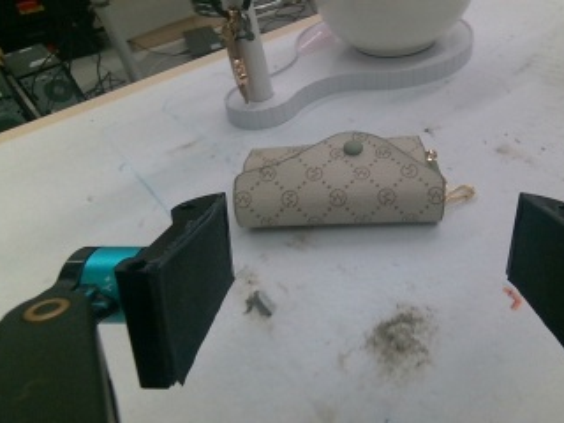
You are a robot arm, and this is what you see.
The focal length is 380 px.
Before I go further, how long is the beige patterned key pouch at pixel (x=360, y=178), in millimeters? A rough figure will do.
106 mm.
